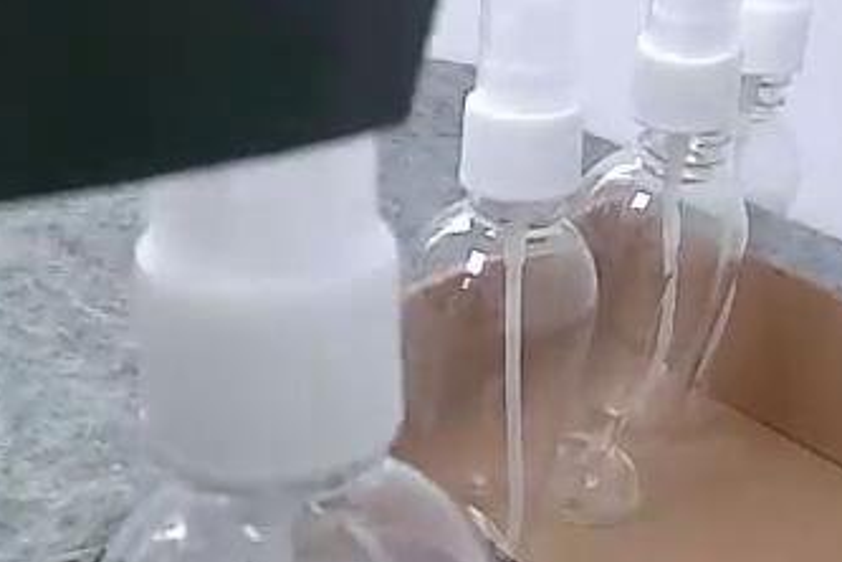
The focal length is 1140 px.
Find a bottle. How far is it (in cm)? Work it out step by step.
Pixel: (504, 277)
Endpoints: (425, 236), (595, 274)
Span in pixels = sqrt((595 - 425)^2 + (274 - 236)^2) = 174 px
Actual span ≈ 3.6 cm
Depth = focal length * actual span / span in pixels = 1140 * 3.6 / 174 = 23.6 cm
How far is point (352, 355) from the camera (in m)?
0.097
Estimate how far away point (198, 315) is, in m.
0.094
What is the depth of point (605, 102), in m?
0.508
